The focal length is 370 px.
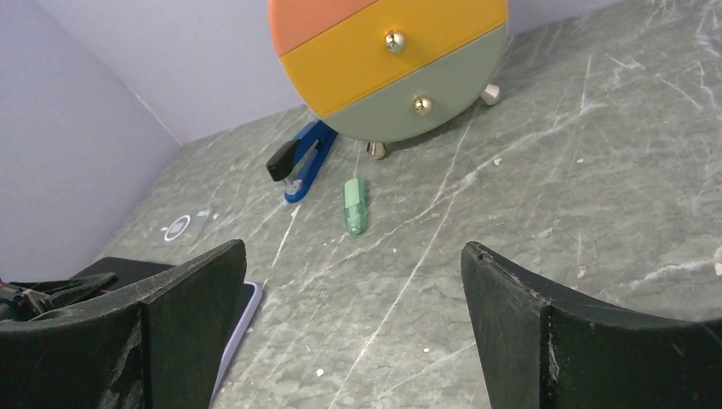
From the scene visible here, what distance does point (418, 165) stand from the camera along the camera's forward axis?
17.27 inches

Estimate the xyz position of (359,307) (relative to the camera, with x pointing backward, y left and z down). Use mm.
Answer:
(-346, 7, 98)

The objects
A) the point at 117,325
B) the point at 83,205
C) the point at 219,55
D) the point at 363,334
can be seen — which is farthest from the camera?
the point at 83,205

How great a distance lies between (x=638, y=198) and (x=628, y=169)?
3.4 centimetres

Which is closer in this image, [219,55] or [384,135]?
[384,135]

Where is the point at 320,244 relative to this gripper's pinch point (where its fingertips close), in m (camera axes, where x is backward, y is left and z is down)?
(-0.281, 0.049, 0.029)

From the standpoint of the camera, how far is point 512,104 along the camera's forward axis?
0.431 meters

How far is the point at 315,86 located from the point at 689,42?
38.2 centimetres

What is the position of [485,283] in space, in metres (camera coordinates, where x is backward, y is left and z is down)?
(-0.118, -0.038, 0.026)

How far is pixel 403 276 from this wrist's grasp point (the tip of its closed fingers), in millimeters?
207

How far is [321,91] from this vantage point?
39.9 cm

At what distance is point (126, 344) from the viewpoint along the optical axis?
7.6 centimetres

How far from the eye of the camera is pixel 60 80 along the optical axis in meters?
0.733

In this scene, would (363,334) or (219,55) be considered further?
(219,55)

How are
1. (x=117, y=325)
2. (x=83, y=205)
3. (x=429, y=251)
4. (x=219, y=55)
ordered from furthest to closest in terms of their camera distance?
(x=83, y=205) > (x=219, y=55) > (x=429, y=251) > (x=117, y=325)

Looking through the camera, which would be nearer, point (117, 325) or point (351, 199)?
point (117, 325)

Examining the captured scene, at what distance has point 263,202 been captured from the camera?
55.2 centimetres

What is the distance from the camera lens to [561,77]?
422 millimetres

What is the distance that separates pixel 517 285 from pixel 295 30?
0.340 metres

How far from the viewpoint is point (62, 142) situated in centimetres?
72.3

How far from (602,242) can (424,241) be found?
148mm

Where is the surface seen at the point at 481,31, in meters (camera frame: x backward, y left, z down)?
(-0.369, -0.114, -0.172)

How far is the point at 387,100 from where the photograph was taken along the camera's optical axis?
411 millimetres

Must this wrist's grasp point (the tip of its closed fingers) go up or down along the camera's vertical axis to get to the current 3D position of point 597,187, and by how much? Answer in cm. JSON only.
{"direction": "up", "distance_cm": 3.2}

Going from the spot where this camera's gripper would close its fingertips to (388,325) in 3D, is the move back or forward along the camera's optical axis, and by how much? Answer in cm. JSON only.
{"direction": "forward", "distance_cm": 17.0}

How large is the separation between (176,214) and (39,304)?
10.23 inches

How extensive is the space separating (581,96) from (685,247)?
198 mm
